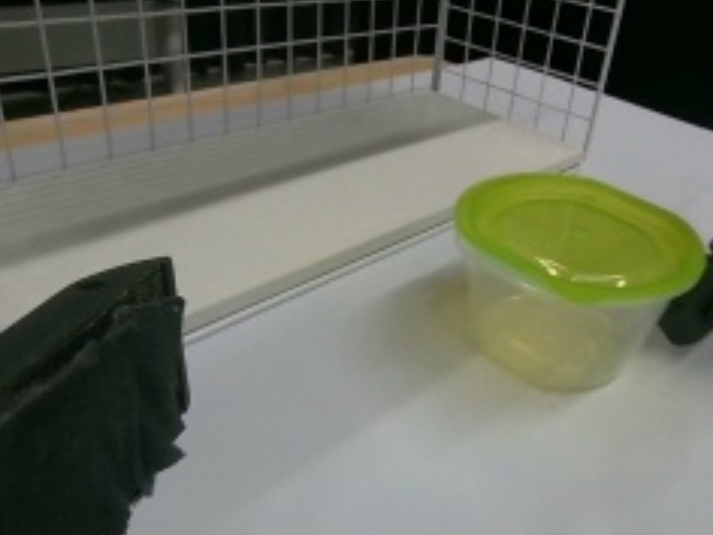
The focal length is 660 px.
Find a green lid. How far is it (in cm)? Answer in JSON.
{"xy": [587, 240], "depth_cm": 29.9}
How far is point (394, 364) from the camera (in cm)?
28.3
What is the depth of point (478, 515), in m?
0.222
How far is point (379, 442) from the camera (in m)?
0.245
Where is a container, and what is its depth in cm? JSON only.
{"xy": [569, 315], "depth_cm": 25.6}
